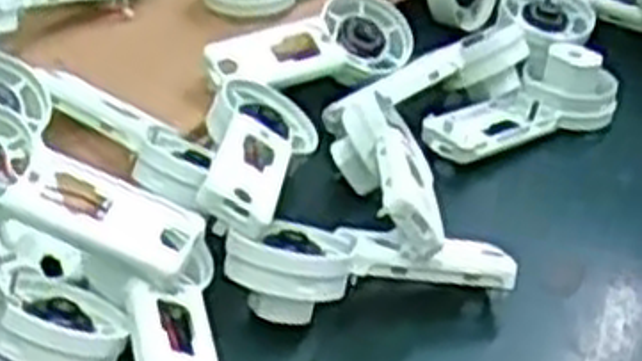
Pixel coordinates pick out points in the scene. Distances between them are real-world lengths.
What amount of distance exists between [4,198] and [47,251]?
30mm

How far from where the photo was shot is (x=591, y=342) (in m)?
0.410

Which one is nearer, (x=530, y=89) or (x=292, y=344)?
(x=292, y=344)

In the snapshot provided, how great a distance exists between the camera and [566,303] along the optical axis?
1.401ft

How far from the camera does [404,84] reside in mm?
489

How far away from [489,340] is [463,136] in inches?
3.57

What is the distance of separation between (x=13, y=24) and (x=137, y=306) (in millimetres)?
163

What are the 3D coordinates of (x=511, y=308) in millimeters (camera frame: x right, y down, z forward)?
(62, 42, 423)

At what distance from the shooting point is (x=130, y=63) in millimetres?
505

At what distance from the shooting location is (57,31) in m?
0.503

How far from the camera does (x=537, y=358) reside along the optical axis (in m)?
0.406

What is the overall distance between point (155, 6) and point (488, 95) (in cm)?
14.1

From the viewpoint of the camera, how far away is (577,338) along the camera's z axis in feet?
1.352

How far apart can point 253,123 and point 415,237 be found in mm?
73

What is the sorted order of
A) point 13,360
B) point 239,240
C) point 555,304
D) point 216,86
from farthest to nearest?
1. point 216,86
2. point 555,304
3. point 239,240
4. point 13,360

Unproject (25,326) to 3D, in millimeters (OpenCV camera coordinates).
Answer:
(-80, 40, 347)

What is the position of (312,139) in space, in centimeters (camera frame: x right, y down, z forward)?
(-0.3, -1.5, 45.3)

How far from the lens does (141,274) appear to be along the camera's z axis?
14.39 inches

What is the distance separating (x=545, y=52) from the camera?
512mm

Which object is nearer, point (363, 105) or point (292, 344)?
point (292, 344)

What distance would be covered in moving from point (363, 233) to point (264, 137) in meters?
0.054

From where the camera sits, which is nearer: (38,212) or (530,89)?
(38,212)

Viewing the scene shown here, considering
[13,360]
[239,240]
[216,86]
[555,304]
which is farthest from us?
[216,86]
